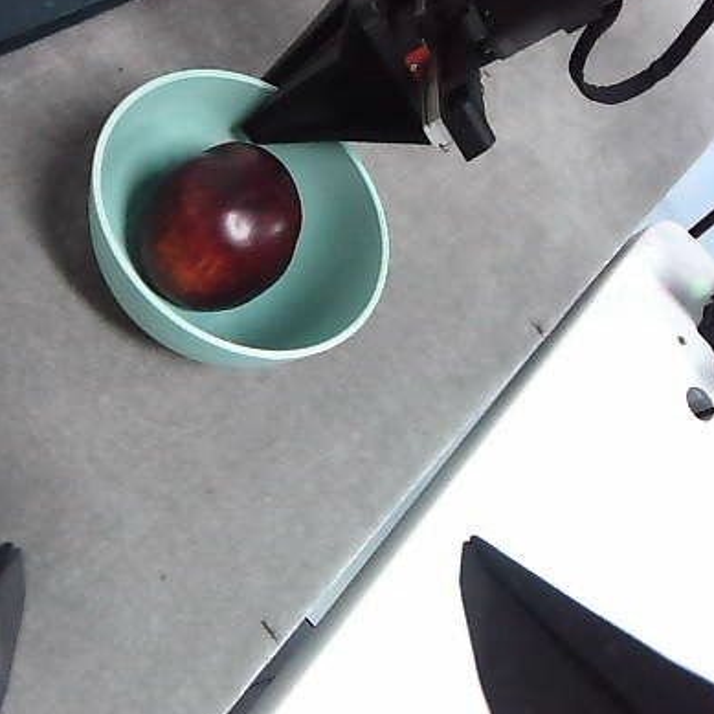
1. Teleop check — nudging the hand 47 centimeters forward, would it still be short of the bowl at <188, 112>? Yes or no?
No
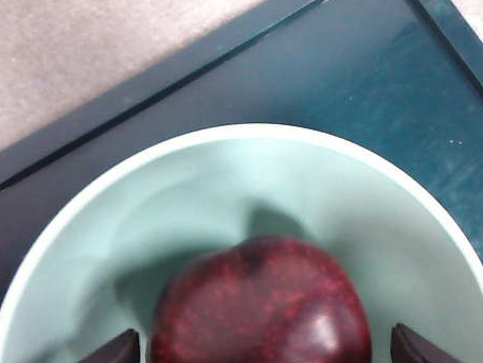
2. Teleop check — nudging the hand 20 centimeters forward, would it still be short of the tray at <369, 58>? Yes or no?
No
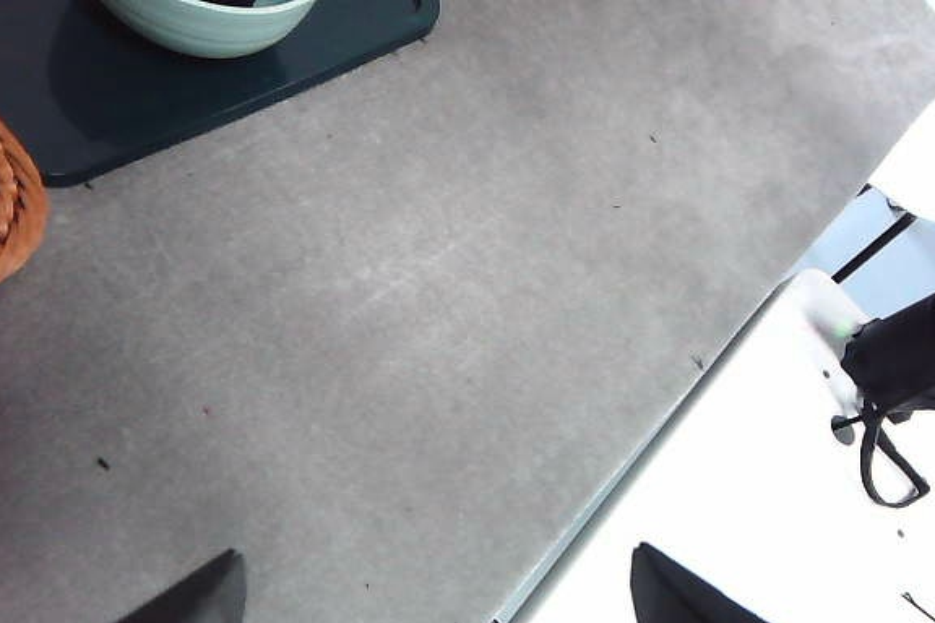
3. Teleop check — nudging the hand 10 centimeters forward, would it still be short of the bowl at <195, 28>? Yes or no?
Yes
